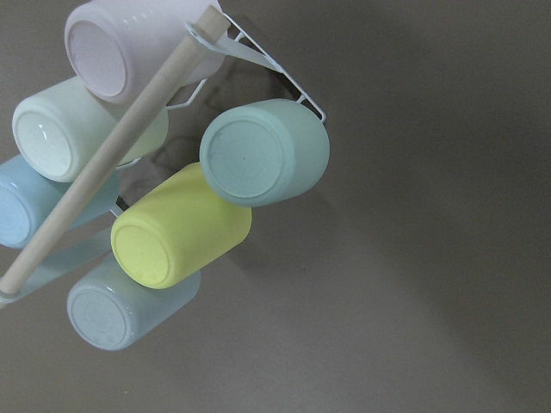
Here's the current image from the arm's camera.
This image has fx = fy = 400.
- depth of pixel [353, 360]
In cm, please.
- roughly 41.5cm
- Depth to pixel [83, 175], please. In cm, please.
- roughly 23.3cm
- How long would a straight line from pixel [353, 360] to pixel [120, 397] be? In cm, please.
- roughly 30.2cm
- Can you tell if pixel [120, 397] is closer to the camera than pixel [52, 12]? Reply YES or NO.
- NO
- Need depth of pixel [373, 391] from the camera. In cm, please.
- roughly 41.8cm
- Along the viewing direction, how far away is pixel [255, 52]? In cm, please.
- roughly 28.6cm
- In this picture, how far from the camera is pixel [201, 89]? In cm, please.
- roughly 38.5cm
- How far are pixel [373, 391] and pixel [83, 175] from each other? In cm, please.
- roughly 35.2cm
